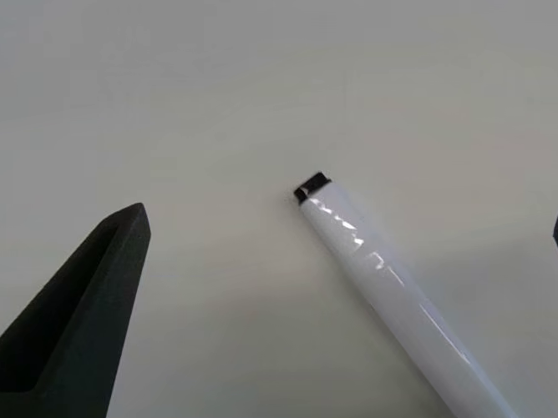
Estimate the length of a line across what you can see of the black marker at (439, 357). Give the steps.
True span: about 1.5 cm
Endpoints: (420, 372), (459, 343)
Span in the image = sqrt((459 - 420)^2 + (372 - 343)^2) = 49 px
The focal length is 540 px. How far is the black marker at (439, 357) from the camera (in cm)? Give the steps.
Distance from the camera = focal length * true span / span in the image = 540 * 1.5 / 49 = 16.5 cm
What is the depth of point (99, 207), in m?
0.18
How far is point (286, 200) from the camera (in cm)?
18.3
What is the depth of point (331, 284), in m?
0.18
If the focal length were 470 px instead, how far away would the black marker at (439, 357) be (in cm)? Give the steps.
Distance from the camera = focal length * true span / span in the image = 470 * 1.5 / 49 = 14.4 cm
